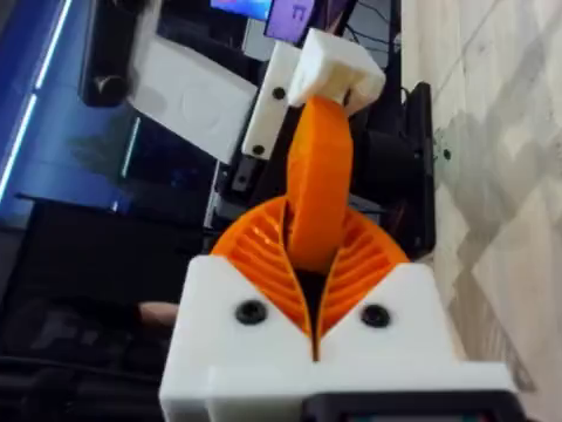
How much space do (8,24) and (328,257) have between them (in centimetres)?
300.8

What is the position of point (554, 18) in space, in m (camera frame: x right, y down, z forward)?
(0.195, -0.138, 0.293)

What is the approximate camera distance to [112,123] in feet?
10.190

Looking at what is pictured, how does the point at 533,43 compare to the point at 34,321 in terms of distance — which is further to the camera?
the point at 34,321

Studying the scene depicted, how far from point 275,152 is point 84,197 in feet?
9.510

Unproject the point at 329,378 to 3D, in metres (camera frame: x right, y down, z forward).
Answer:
(0.013, 0.043, 0.110)

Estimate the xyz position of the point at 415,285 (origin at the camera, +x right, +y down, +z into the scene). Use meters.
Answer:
(0.048, 0.027, 0.152)

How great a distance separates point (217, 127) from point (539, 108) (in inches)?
8.94

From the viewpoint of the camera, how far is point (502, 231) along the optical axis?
306 millimetres

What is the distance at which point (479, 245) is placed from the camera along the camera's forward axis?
332 millimetres

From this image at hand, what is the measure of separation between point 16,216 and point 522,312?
274.5 cm

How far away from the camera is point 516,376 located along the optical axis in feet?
0.878

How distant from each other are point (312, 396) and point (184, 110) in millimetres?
239

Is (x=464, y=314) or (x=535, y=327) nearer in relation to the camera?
(x=535, y=327)

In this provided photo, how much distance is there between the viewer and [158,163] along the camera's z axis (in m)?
3.132

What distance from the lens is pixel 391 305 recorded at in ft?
0.474

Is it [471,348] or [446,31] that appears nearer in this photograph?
[471,348]

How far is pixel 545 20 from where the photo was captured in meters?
0.302

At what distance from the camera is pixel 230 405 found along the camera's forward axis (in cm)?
11.0

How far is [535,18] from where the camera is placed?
0.313 meters

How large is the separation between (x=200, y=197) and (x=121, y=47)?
2.854 metres

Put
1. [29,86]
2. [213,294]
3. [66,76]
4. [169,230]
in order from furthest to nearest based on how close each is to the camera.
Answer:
[66,76]
[29,86]
[169,230]
[213,294]

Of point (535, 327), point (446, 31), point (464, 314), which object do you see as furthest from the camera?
point (446, 31)
